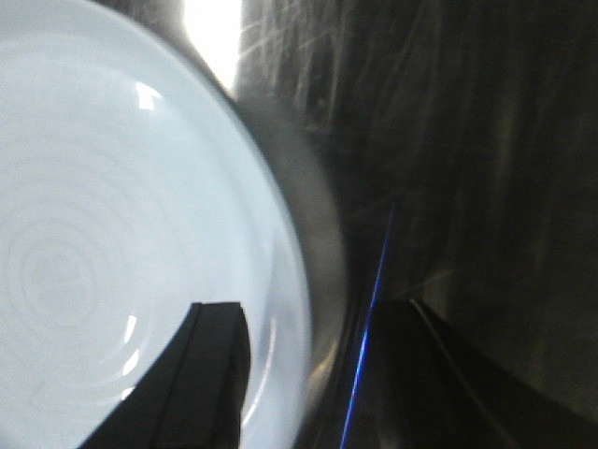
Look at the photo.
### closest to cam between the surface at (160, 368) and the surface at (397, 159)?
surface at (160, 368)

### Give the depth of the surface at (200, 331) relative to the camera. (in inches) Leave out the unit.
3.6

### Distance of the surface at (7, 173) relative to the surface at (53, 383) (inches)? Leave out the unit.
3.0

